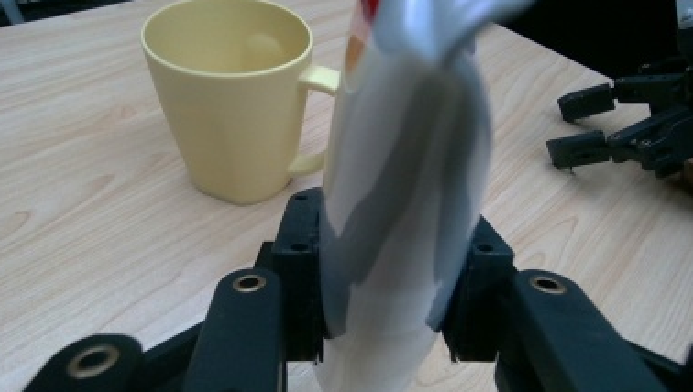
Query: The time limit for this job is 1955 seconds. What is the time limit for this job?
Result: The time limit for this job is 1955 seconds.
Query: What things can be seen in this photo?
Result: There is a pale yellow mug, a mostly white and grey object held between black gripper jaws, another black robotic gripper or hand, and a light wood-grain surface.
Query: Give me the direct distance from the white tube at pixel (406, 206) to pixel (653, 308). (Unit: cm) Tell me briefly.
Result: My estimate is 26.7 centimetres.
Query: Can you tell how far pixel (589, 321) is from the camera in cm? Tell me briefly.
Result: 6.3 centimetres or so.
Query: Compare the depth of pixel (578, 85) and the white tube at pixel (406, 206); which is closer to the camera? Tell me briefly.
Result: The white tube at pixel (406, 206).
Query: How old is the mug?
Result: I can't tell the mug's age from a photo.
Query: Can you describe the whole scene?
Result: A black gripper is holding a blurry, mostly white and grey object upright over a light wood-grain surface. A mug stands behind it on the left, and another black mechanical gripper or hand reaches in from the right.
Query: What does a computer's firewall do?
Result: It filters network traffic.
